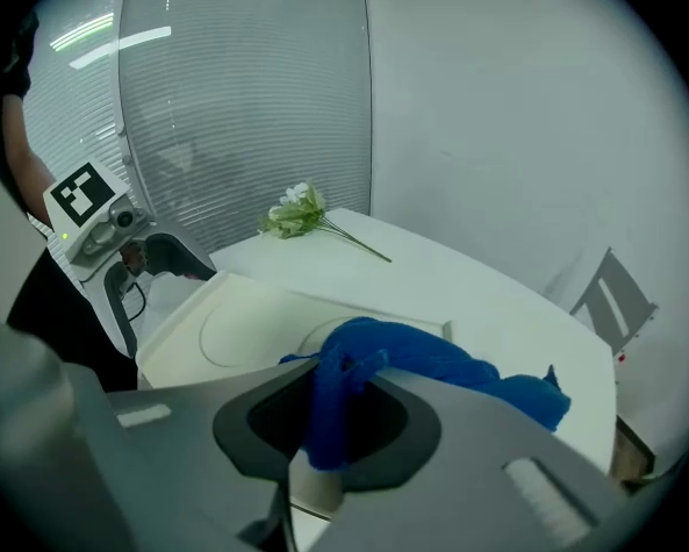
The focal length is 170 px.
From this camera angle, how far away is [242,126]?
0.440 metres

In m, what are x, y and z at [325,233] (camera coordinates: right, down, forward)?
(-0.045, -0.105, 0.418)

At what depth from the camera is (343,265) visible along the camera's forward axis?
1.037 feet

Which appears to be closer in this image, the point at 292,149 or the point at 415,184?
the point at 292,149

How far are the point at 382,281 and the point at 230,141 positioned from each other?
26.44 inches

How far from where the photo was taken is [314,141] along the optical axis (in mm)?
633

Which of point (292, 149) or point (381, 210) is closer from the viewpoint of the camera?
point (292, 149)

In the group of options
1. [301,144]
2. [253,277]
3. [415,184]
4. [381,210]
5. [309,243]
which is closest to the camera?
[253,277]

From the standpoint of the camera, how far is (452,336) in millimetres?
112

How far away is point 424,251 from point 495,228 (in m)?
0.666

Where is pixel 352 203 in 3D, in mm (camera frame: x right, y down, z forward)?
(47, -403, 940)

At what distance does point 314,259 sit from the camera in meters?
0.331

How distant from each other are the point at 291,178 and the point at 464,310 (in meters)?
0.741

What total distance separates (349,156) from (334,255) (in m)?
0.707

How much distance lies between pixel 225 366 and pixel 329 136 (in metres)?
0.891

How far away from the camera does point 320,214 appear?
40.4 centimetres

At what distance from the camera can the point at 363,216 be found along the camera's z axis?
500 mm

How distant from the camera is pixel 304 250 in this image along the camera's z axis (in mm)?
358

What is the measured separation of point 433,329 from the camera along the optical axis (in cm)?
12.2

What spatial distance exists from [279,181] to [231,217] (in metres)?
0.238

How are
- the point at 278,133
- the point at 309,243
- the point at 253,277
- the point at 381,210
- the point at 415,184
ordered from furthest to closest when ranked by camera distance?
1. the point at 381,210
2. the point at 415,184
3. the point at 278,133
4. the point at 309,243
5. the point at 253,277

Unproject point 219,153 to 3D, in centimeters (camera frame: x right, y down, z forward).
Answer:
(-42.2, -41.5, 44.1)

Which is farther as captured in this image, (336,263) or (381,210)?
(381,210)
